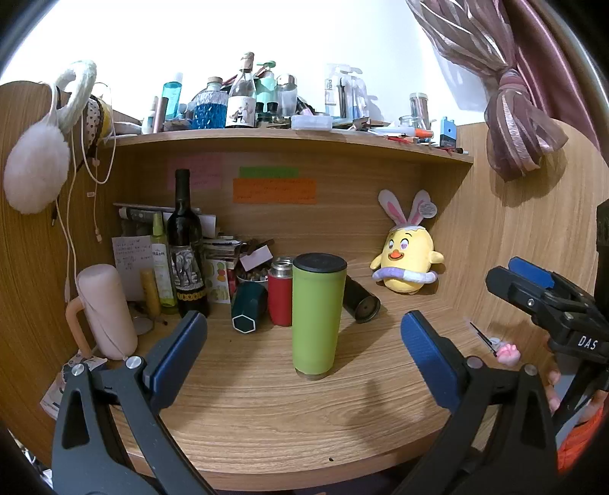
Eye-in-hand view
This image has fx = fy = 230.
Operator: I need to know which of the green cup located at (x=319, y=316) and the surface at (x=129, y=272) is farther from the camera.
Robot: the surface at (x=129, y=272)
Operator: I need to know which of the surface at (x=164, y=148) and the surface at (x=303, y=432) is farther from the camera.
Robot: the surface at (x=164, y=148)
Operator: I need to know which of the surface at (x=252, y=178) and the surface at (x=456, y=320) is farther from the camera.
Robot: the surface at (x=252, y=178)
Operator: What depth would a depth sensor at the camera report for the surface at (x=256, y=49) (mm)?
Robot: approx. 458 millimeters
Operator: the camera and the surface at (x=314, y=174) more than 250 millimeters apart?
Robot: yes
